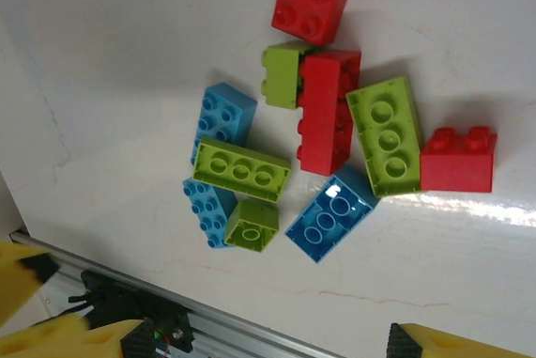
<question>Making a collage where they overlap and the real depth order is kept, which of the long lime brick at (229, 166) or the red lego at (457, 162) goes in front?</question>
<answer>the red lego</answer>
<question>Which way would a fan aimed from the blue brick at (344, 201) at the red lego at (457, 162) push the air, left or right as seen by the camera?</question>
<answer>right</answer>
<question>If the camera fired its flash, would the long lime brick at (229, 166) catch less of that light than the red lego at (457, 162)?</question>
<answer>yes</answer>
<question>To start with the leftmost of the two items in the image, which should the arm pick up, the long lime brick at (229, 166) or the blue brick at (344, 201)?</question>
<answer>the long lime brick</answer>
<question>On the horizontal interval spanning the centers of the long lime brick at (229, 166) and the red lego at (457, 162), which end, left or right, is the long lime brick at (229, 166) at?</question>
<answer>left</answer>
